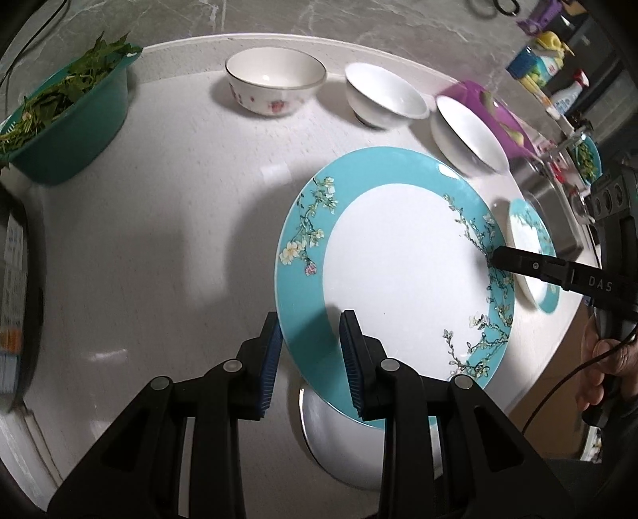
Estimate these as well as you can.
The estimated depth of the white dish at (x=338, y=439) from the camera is 6 inches.
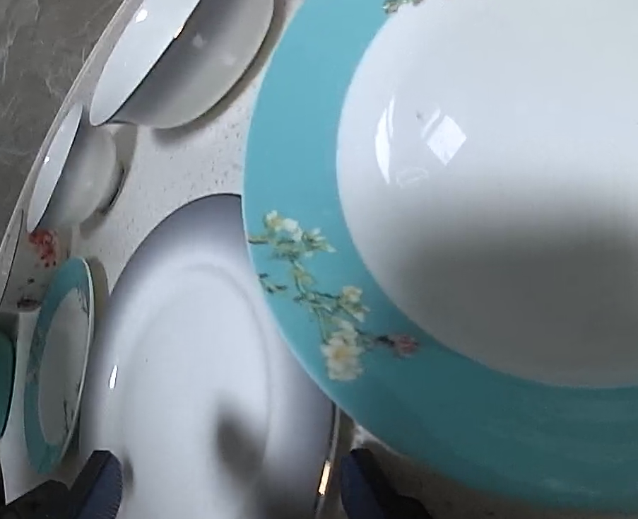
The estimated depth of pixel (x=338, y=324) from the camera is 4 inches.
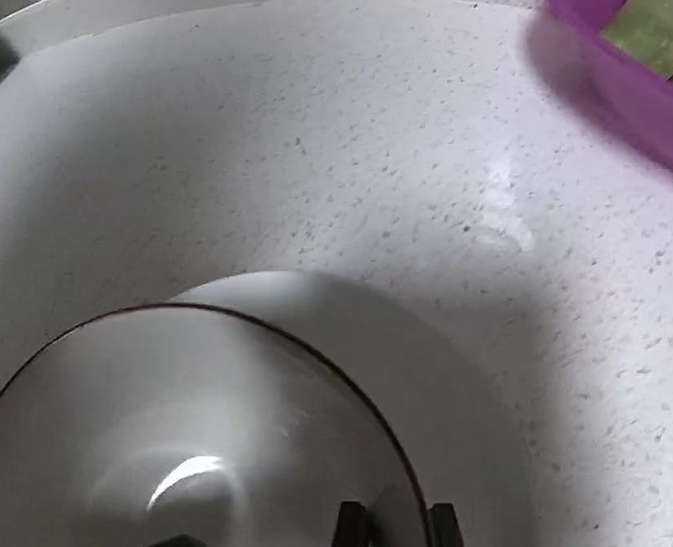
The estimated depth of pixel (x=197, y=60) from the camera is 14 inches.
